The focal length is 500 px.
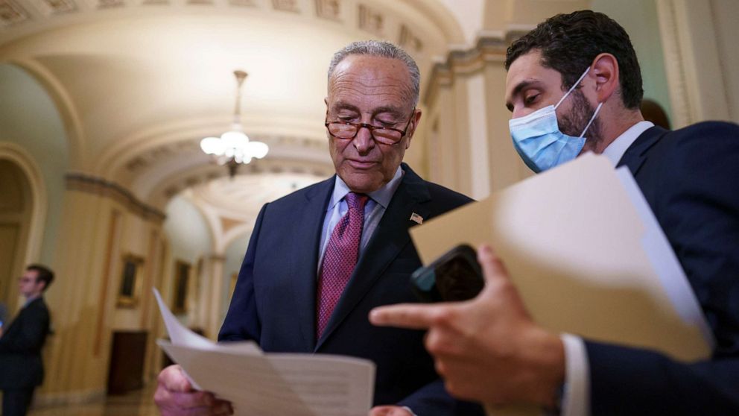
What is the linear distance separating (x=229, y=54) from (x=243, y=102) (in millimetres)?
1499

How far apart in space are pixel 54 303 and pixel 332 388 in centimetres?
937

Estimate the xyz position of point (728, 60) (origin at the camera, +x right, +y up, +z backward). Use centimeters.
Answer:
(146, 60, -204)

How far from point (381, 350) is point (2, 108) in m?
8.61

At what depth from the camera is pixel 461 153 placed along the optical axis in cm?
470

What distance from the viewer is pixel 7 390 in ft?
14.6

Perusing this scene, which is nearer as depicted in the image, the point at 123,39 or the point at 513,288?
the point at 513,288

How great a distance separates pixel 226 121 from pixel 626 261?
9064 mm

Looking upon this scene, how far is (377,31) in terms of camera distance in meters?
6.36

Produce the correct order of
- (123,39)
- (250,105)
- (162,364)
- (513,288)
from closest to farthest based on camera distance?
1. (513,288)
2. (123,39)
3. (250,105)
4. (162,364)

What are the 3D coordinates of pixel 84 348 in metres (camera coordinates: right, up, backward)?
(-5.00, -2.46, -8.83)

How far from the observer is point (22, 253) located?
8.26 m

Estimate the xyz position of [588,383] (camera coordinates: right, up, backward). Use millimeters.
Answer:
(273, -219, -628)

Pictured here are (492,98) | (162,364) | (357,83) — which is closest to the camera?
(357,83)

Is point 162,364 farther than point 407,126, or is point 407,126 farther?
point 162,364

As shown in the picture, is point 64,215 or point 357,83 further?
point 64,215

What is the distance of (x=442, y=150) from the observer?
5.10 meters

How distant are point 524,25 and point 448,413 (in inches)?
166

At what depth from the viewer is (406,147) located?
156 cm

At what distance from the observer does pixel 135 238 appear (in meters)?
10.9

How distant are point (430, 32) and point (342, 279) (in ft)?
15.7

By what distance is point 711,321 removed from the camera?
2.39 ft

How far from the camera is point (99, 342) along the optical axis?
9.27m
